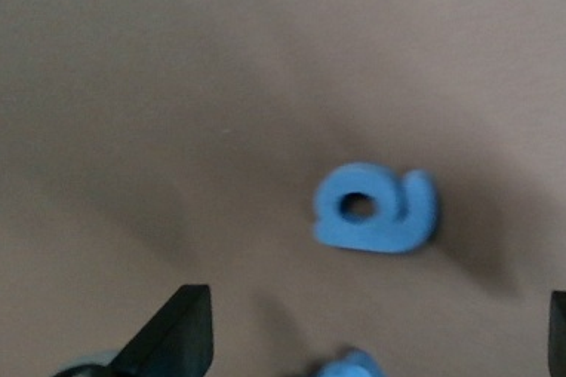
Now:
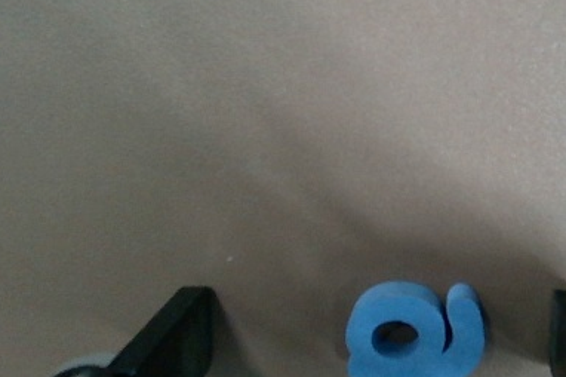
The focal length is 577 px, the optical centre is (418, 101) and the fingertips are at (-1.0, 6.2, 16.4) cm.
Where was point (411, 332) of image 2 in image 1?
[371, 204]
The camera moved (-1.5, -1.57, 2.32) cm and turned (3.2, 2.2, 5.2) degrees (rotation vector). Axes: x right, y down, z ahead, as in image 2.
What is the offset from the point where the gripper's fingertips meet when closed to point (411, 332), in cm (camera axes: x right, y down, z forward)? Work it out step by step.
Same point in image 1: (371, 204)
Lens distortion: small
Without the rotation = (371, 204) rotated by (-3.2, -2.2, -5.2) degrees = (359, 243)
Shift in y = 243 - 332 = -89 px
Pixels from centre = 243 - 101 = 142 px
Depth = (focal length * move down - pixels from centre * move ahead) / shift = (577 * (-1.57) - 142 * 2.32) / (-89) = (-905.89 - 329.44) / (-89) = -1235.33 / (-89) = 13.9 cm
Right of the camera = (x - centre x) * depth / focal length = (411 - 418) * 13.9 / 577 = -0.2 cm
Down from the camera = (y - centre y) * depth / focal length = (332 - 101) * 13.9 / 577 = 5.6 cm
From the fingertips = (right, down, depth) - fingertips = (-0.2, 5.6, 13.9) - (-1.0, 6.2, 16.4) = (0.8, -0.6, -2.5) cm
Would closing now pinch that exact spot? yes
